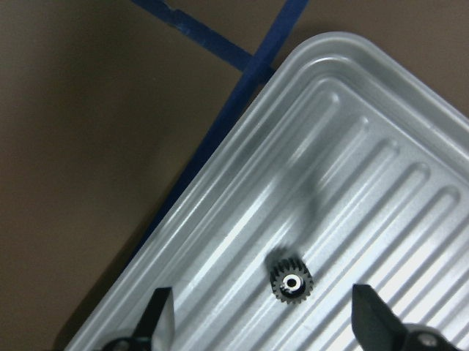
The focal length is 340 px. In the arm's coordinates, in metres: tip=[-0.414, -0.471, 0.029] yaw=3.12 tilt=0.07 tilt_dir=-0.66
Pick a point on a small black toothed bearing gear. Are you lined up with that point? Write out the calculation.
Small black toothed bearing gear: at (290, 277)
Spot straight below the gripper: (260, 280)
Offset right in the picture ≈ 0.015 m
Offset up in the picture ≈ 0.004 m
Picture right, in the arm's axes = (cos(yaw), sin(yaw)) = (cos(3.12), sin(3.12)) = (-1.000, 0.022)
Picture up, in the arm's axes = (-sin(yaw), cos(yaw)) = (-0.022, -1.000)
Move = offset right × picture right + offset up × picture up = 0.015 × (-1.000, 0.022) + 0.004 × (-0.022, -1.000) = (-0.015, -0.004) m
Goal = tip + move = (-0.414, -0.471) + (-0.015, -0.004) = (-0.429, -0.475) m
Length of the move = √((-0.015)² + (-0.004)²) = 0.016 m
Lined up (within 0.02 m)? 0.016 < 0.02, so yes
